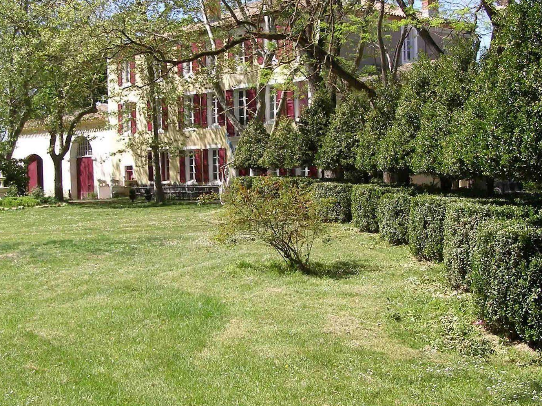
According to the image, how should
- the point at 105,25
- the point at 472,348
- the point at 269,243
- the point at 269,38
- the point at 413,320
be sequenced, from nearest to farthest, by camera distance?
the point at 472,348 < the point at 413,320 < the point at 269,243 < the point at 269,38 < the point at 105,25

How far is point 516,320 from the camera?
600cm

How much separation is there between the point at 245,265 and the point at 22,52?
20927 millimetres

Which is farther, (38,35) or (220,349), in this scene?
(38,35)

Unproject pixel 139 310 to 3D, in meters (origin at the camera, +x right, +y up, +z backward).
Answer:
(-1.83, -1.50, -8.18)

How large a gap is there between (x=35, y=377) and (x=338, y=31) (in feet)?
44.3

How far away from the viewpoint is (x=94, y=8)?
20.5 m

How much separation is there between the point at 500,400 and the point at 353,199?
36.6 feet

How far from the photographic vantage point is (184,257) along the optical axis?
1227 centimetres

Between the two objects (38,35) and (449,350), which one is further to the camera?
(38,35)

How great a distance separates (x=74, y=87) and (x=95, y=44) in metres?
13.9

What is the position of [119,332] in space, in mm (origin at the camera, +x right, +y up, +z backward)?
(-1886, -1603, -7313)

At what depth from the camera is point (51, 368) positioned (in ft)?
20.1

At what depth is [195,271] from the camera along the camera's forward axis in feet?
35.0

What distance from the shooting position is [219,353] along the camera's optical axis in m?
6.40

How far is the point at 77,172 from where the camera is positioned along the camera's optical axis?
40220 millimetres

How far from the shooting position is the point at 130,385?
18.3 feet

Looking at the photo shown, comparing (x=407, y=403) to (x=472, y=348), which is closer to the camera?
(x=407, y=403)

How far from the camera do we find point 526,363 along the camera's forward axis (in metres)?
5.63

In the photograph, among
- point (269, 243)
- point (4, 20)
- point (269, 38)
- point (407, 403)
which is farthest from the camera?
point (4, 20)

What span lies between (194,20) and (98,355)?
18742 millimetres

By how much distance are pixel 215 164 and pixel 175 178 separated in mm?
3280

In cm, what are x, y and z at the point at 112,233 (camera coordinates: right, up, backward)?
(-459, -90, -1703)
